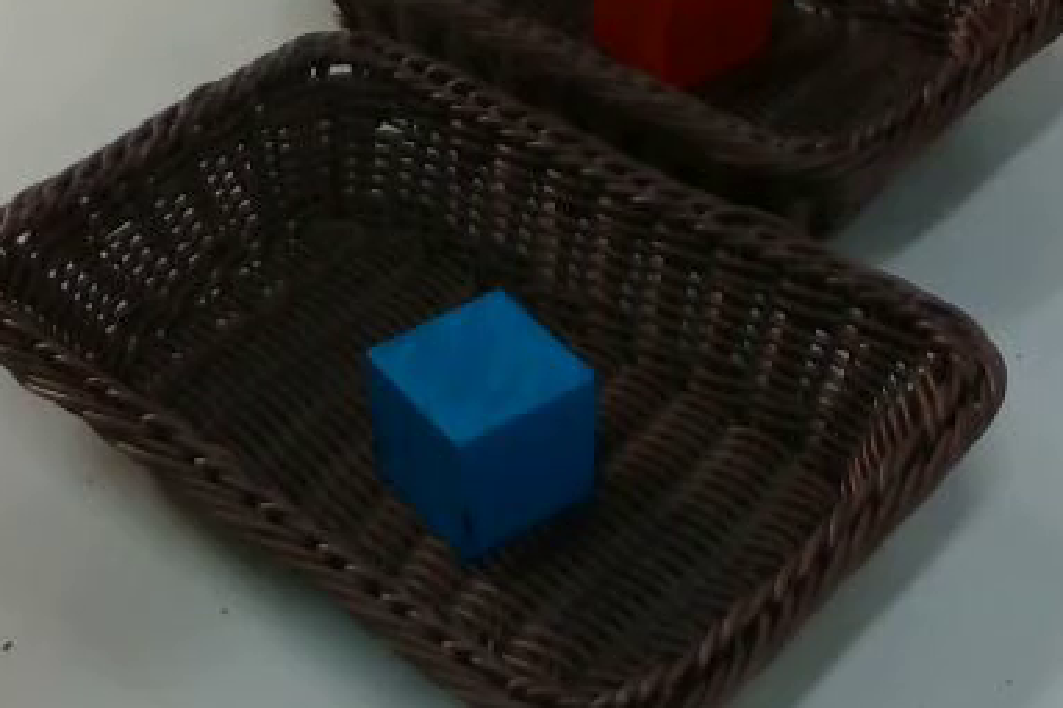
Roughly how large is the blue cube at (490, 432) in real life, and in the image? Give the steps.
Real size: about 6.9 cm
Edges: (430, 320), (540, 523)
Apparent size = sqrt((540 - 430)^2 + (523 - 320)^2) = 231 px
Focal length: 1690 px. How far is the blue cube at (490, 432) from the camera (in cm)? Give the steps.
Depth = focal length * real size / apparent size = 1690 * 6.9 / 231 = 50.5 cm
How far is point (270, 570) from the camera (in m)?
0.523
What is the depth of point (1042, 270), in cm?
60.2
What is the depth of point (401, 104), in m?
0.599
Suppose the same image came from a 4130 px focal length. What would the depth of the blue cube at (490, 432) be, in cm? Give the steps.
Depth = focal length * real size / apparent size = 4130 * 6.9 / 231 = 123.4 cm
